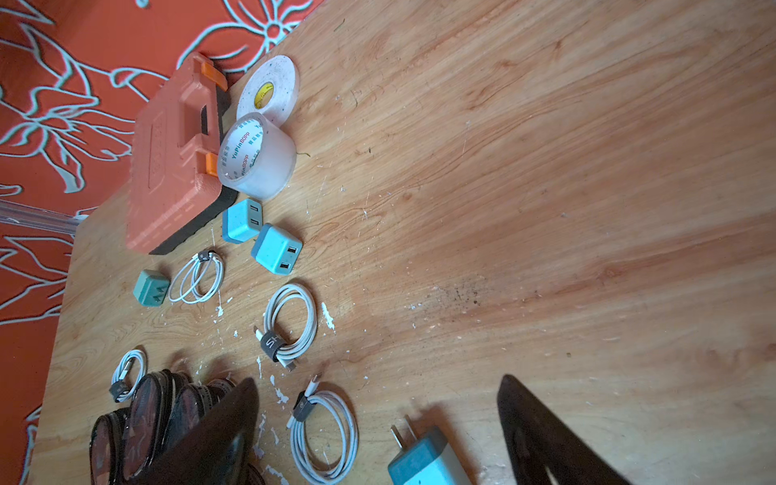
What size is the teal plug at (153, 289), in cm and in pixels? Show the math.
Actual size ~ 4.6 cm
Edge pixels: (136, 282), (165, 294)
Size in the image = sqrt((165 - 136)**2 + (294 - 282)**2) = 31 px
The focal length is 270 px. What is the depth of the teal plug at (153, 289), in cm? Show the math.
Distance from the camera = focal length * actual size / size in the image = 270 * 4.6 / 31 = 40.1 cm
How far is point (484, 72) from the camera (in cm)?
25.6
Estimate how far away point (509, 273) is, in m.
0.207
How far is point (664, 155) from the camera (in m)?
0.180
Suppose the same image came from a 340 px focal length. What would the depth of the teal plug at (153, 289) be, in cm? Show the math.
Distance from the camera = focal length * actual size / size in the image = 340 * 4.6 / 31 = 50.5 cm
